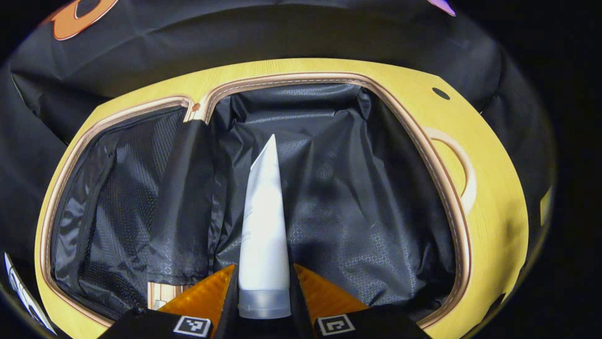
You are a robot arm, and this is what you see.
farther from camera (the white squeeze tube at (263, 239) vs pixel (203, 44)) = pixel (203, 44)
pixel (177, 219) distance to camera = 0.110 m
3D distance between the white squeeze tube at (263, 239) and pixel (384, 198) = 0.127 m
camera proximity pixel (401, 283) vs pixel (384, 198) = pixel (401, 283)
